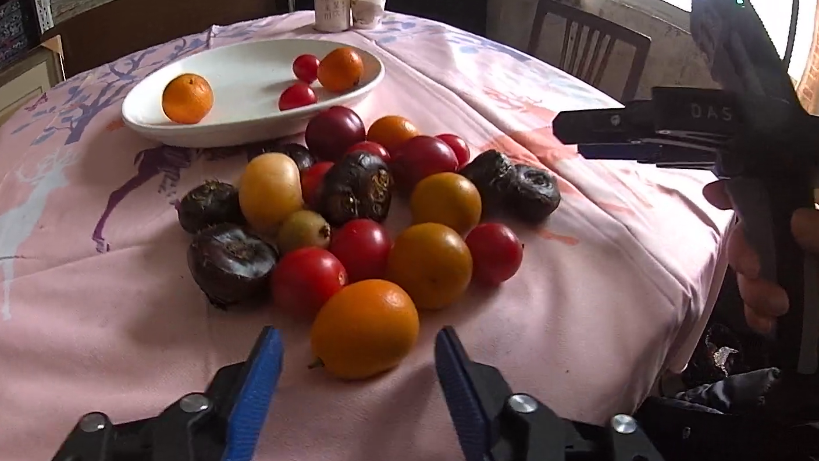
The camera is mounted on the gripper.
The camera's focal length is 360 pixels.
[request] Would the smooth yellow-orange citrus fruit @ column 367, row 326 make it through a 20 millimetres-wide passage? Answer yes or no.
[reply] No
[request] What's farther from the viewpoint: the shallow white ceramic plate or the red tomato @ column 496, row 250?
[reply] shallow white ceramic plate
